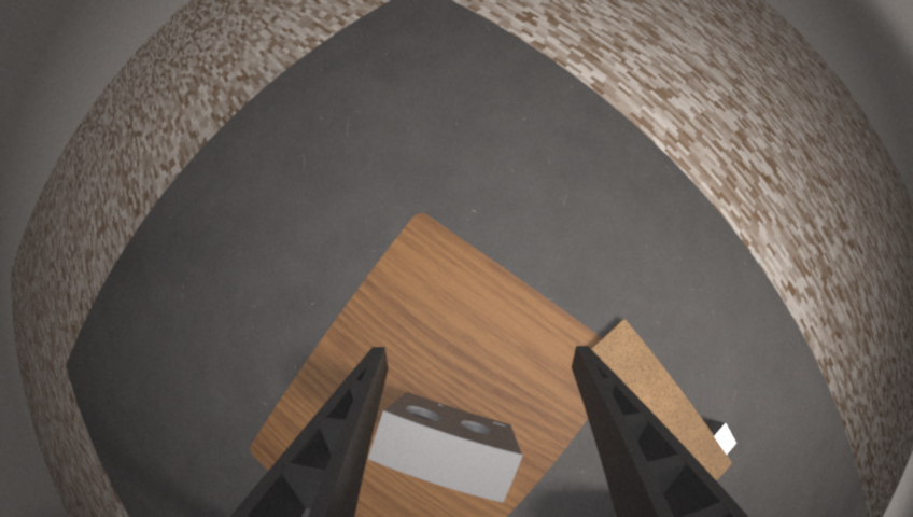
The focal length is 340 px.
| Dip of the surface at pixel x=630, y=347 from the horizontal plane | 10° |
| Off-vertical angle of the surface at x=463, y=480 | 90° |
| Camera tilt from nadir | 13° |
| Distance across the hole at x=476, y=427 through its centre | 3.2 cm |
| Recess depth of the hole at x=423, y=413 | 0.8 cm |
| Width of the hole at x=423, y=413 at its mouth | 3.5 cm |
